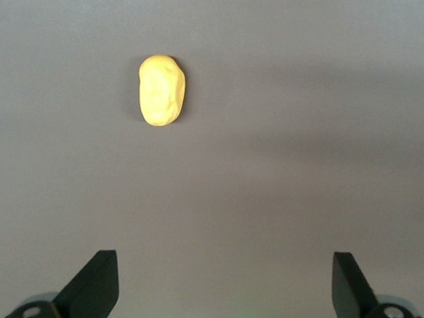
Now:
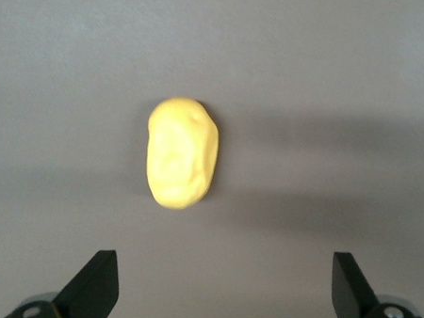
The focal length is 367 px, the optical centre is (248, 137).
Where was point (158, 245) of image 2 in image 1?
[148, 152]
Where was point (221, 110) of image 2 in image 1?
[186, 62]
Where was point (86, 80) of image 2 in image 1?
[93, 43]
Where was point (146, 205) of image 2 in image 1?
[139, 126]
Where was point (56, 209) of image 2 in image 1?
[78, 131]
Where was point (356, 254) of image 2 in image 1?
[276, 153]
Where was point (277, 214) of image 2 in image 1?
[225, 129]
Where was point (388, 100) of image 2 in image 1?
[294, 53]
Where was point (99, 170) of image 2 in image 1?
[106, 104]
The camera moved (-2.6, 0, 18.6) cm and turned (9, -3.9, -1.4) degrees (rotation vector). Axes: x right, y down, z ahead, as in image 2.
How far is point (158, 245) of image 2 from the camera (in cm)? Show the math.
Match in image 1: (148, 152)
Lens distortion: small
With the camera's turn undone = (148, 152) rotated by (-9, 3.9, 1.4) degrees = (172, 208)
Shift in y = 208 − 245 = -37 px
Pixels from centre = 208 − 137 = 71 px
Depth = (focal length × move down − pixels from centre × move ahead) ÷ shift = (367 × 0 − 71 × 18.6) ÷ (-37) = (0 − 1320.6) ÷ (-37) = -1320.6 ÷ (-37) = 35.7 cm
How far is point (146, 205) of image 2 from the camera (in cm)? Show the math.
Match in image 1: (139, 126)
Lens distortion: small
With the camera's turn undone = (139, 126) rotated by (-9, 3.9, 1.4) degrees = (165, 181)
Shift in y = 181 − 205 = -24 px
Pixels from centre = 181 − 137 = 44 px
Depth = (focal length × move down − pixels from centre × move ahead) ÷ shift = (367 × 0 − 44 × 18.6) ÷ (-24) = (0 − 818.4) ÷ (-24) = -818.4 ÷ (-24) = 34.1 cm
